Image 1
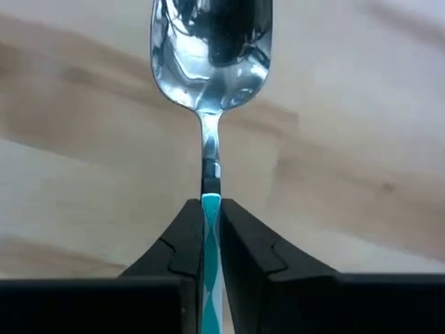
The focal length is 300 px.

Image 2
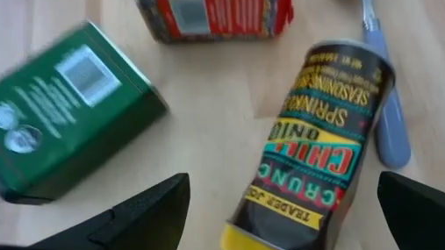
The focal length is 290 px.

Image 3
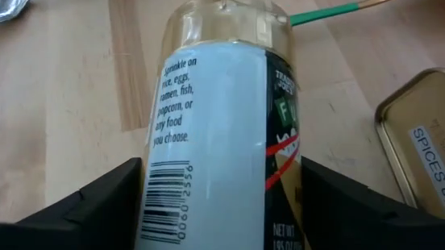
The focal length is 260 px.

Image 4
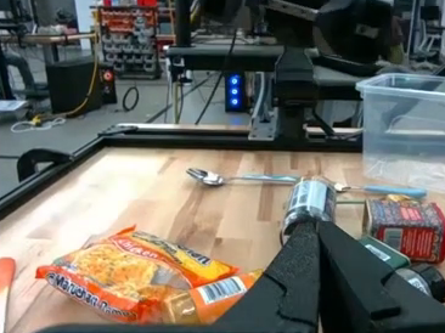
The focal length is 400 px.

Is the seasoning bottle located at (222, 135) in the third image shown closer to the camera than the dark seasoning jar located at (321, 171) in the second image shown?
Yes
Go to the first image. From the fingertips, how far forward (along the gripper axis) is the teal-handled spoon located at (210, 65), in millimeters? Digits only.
12
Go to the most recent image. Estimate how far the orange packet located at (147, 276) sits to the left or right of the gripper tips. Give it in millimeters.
left by 118
